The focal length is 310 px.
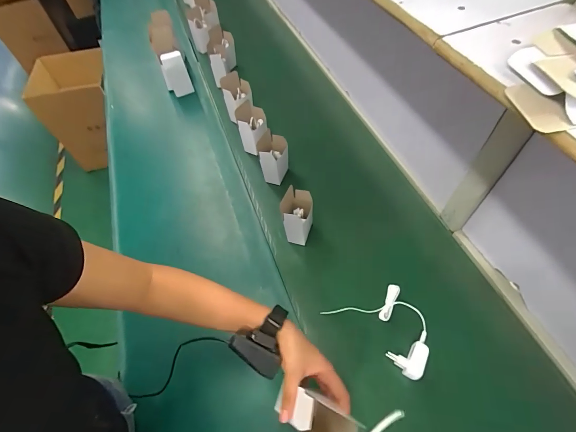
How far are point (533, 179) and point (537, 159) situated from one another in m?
0.029

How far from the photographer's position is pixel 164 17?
3.584 feet

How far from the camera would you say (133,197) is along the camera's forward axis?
44.12 inches

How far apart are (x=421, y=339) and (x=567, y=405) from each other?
1.002 feet

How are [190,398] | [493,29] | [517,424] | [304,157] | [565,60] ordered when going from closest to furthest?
[565,60]
[493,29]
[190,398]
[517,424]
[304,157]

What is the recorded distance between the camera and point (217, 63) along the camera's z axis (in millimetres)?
1054

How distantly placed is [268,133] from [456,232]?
1.631 feet

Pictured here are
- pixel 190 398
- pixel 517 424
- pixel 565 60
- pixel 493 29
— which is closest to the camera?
pixel 565 60

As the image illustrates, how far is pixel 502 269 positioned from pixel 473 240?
78 mm

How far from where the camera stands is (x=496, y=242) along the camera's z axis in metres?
0.630

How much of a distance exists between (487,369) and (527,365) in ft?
0.241

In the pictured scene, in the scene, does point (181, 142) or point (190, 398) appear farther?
point (181, 142)

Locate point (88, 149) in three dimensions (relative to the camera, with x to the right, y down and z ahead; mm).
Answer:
(-1161, -386, 1783)

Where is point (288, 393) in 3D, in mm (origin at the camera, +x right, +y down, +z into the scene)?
(1, 225, 389)

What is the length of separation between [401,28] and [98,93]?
1521 mm

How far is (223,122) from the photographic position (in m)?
1.018

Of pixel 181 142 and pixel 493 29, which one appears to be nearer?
pixel 493 29

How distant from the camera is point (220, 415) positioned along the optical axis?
517 mm

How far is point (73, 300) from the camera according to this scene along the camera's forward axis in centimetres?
33.4

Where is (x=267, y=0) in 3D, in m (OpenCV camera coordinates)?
(-0.105, -1.108, 1.576)

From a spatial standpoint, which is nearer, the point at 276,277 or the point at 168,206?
the point at 276,277

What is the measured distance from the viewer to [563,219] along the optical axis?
0.428 m

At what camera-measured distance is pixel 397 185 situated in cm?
102.0
